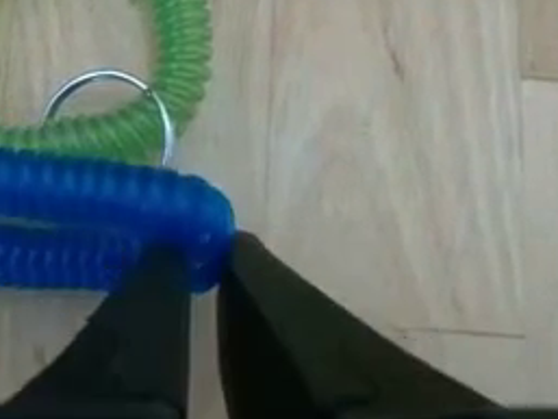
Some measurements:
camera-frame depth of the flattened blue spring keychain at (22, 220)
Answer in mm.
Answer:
106 mm.
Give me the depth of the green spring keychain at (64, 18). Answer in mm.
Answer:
Close to 114 mm.
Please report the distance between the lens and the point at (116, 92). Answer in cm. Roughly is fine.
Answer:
I'd say 12 cm.
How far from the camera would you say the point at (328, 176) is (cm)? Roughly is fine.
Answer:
About 12 cm from the camera.
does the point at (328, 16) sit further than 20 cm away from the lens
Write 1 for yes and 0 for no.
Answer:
0
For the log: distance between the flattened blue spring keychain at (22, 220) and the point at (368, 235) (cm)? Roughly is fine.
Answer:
It's about 6 cm.
